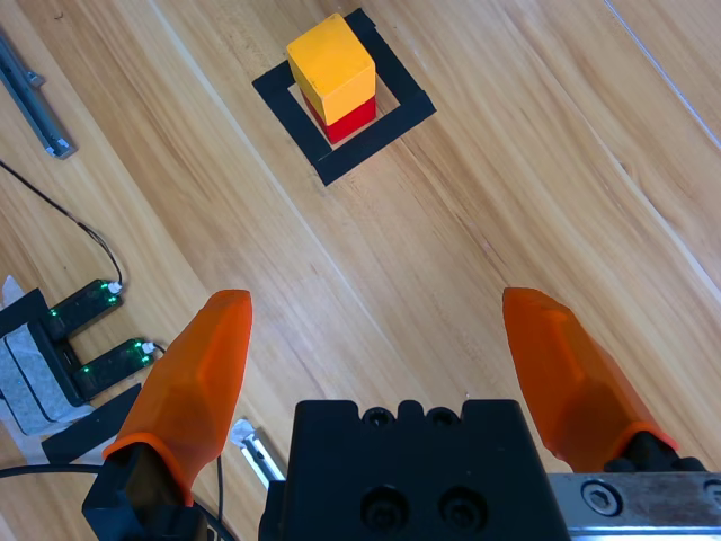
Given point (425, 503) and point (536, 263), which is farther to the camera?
point (536, 263)

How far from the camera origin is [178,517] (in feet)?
0.26

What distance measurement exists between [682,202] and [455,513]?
0.35m

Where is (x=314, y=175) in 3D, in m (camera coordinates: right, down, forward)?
(-0.035, -0.080, 0.336)

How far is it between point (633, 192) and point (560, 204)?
55 mm

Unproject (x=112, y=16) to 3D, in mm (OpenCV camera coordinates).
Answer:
(-199, -211, 349)

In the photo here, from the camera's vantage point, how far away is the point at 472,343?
32.5 centimetres

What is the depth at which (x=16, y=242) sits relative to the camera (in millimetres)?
342

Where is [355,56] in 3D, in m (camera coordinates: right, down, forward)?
(-0.003, -0.131, 0.257)

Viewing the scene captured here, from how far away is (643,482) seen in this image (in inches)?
2.96

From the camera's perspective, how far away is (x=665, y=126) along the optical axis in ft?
1.07

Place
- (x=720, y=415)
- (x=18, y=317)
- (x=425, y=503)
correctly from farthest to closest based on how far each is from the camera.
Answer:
1. (x=18, y=317)
2. (x=720, y=415)
3. (x=425, y=503)

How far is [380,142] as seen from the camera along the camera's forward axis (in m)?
0.34

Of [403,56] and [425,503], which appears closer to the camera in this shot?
[425,503]

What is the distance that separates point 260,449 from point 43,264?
0.22 metres

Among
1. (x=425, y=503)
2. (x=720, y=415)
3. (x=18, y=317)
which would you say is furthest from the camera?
(x=18, y=317)

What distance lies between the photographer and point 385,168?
334mm

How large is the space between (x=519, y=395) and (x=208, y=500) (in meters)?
0.24

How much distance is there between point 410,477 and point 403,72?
0.33 m

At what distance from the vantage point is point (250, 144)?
33.9 centimetres

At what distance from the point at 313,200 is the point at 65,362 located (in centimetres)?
21.9

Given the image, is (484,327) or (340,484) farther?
(484,327)

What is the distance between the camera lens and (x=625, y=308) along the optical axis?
12.66 inches
